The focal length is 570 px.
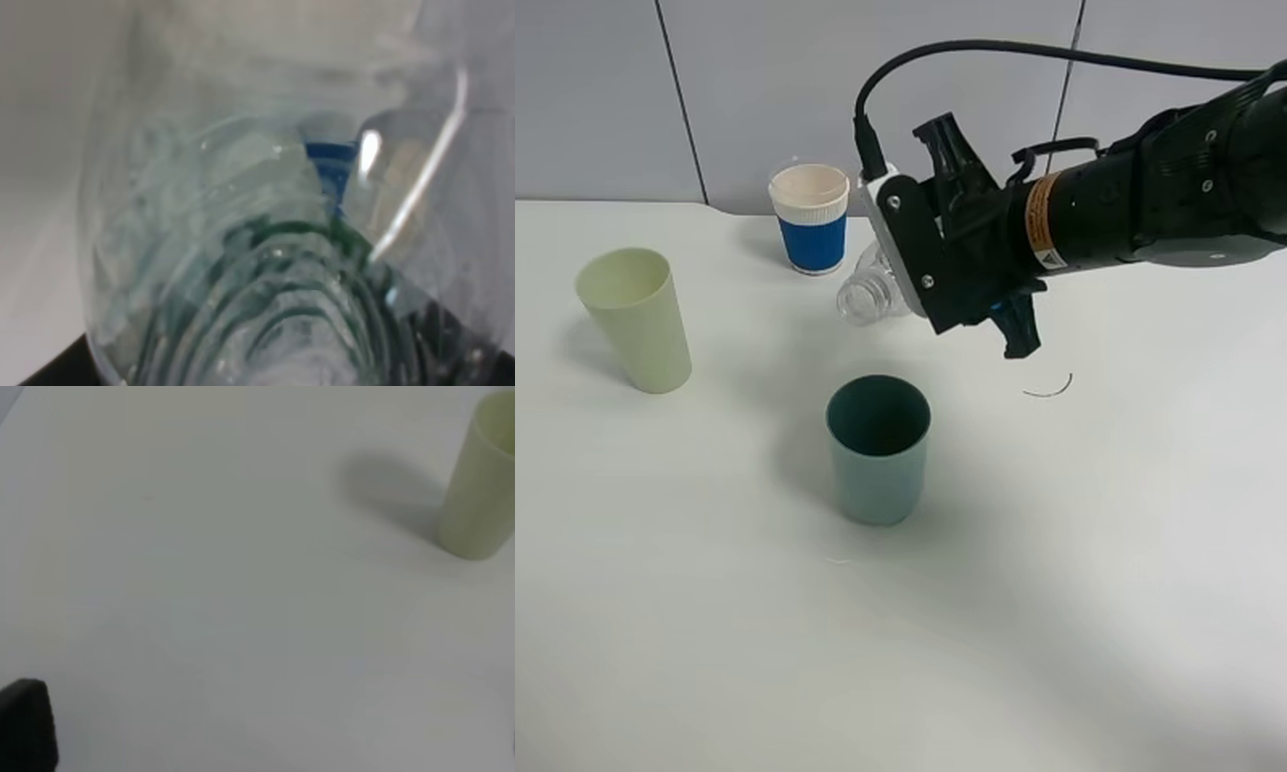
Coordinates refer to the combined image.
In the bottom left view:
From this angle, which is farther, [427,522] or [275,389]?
[275,389]

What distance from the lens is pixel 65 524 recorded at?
0.465 m

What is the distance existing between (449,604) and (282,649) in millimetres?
134

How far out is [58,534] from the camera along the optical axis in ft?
1.501

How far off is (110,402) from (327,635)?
0.344 m

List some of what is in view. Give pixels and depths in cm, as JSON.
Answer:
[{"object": "pale yellow-green tumbler", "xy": [494, 476], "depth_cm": 38.0}]

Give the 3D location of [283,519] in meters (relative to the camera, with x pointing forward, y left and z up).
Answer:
(0.482, -0.022, 0.051)

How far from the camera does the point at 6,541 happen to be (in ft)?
1.474

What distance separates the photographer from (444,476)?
526 millimetres

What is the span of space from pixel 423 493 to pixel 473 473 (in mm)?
114

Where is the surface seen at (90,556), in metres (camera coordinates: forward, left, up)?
(0.444, 0.131, 0.018)

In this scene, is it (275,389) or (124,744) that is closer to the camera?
(124,744)

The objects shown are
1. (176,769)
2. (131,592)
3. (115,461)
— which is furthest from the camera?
(115,461)

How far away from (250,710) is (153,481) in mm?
237

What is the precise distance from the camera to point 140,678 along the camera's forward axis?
37.5 centimetres

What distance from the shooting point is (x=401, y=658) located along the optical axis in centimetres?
39.8

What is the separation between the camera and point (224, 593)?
0.427m

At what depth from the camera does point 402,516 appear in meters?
0.491
